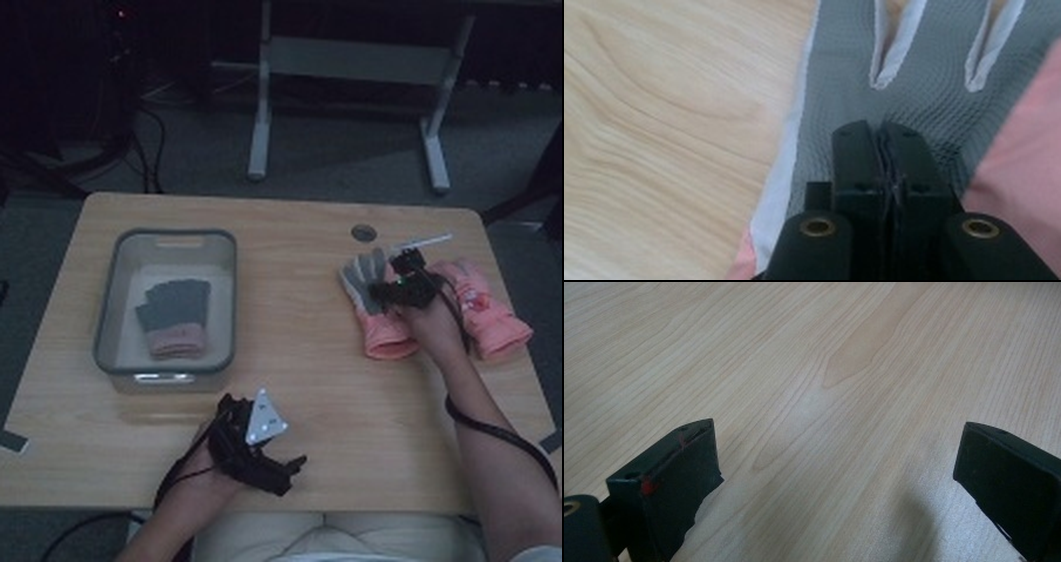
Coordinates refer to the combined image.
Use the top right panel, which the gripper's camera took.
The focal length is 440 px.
> Is the surface at (655, 80) in front of the surface at (925, 25), as seen from the camera?
A) No B) Yes
A)
> Depth-wise, which is further back, the surface at (1040, 184) or the grey palm @ (927, 58)?
A) the surface at (1040, 184) B) the grey palm @ (927, 58)
B)
> what is distance of the surface at (907, 45) to the camera
A) 14.1 centimetres B) 9.9 centimetres
A)
> What's the z-distance of the surface at (580, 73) from the camera?
A) 10.2 centimetres B) 32.2 centimetres C) 18.1 centimetres D) 5.7 centimetres
C)
> the depth at the surface at (727, 111)?
A) 16.2 centimetres B) 147.6 centimetres C) 70.6 centimetres D) 33.8 centimetres
A)
> Between the grey palm @ (927, 58) and the surface at (907, 45), how far is it?
0.8 centimetres.
> Is the separation between the surface at (693, 175) and the camera under 6 centimetres?
A) No B) Yes
A)
> Please determine how far apart the surface at (693, 175) and the surface at (727, 111) are.
A) 1.3 centimetres B) 2.6 centimetres
B)
